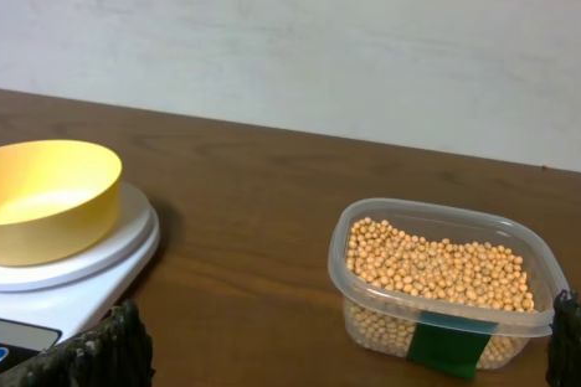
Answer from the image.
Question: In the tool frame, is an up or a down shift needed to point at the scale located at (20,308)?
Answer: Move down.

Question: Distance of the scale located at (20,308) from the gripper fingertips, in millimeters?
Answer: The scale located at (20,308) is 268 mm away.

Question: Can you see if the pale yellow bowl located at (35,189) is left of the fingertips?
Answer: yes

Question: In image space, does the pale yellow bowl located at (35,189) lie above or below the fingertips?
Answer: In the 2D image, the pale yellow bowl located at (35,189) is above the fingertips.

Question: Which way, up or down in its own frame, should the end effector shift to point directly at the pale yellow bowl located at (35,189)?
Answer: You'd move down.

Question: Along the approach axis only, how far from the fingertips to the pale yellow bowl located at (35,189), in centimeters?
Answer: I'd say 22.9 cm.

